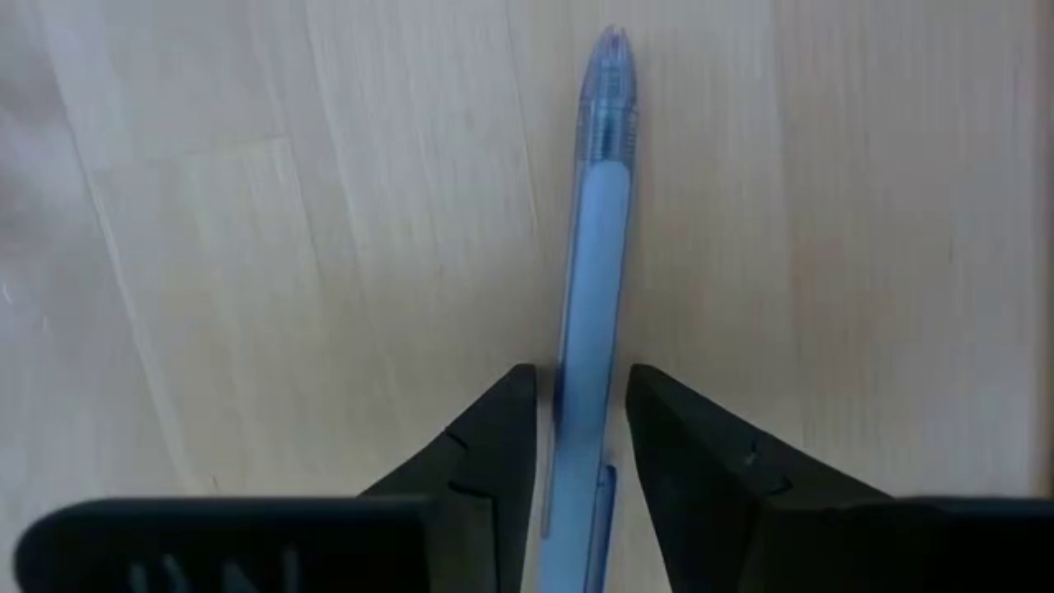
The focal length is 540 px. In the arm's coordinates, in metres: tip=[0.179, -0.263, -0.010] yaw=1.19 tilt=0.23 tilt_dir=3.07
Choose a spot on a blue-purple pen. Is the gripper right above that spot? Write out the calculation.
Blue-purple pen: pixel (596, 214)
Going straight down, the gripper lands at: (580, 394)
Gap right in the image ≈ 0.003 m
Gap up in the image ≈ 0.037 m
Image right, in the arm's axes = (cos(yaw), sin(yaw)) = (cos(1.19), sin(1.19)) = (0.372, 0.928)
Image up, in the arm's axes = (-sin(yaw), cos(yaw)) = (-0.928, 0.372)
Move = gap right × image right + gap up × image up = 0.003 × (0.372, 0.928) + 0.037 × (-0.928, 0.372) = (-0.033, 0.017) m
New position = tip + move = (0.179, -0.263) + (-0.033, 0.017) = (0.146, -0.246) m
Length of the move = √((-0.033)² + 0.017²) = 0.037 m
Lined up (within 0.02 m)? 0.037 ≥ 0.02, so no
